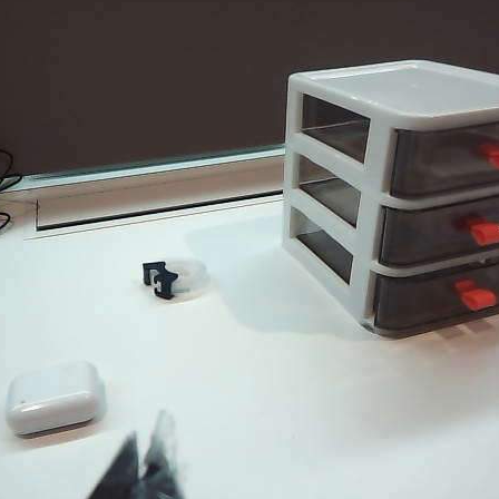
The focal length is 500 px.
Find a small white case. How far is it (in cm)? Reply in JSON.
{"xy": [55, 395], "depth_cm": 30.4}
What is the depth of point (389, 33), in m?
0.695
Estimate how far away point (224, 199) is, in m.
0.602
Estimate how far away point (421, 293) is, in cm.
34.8
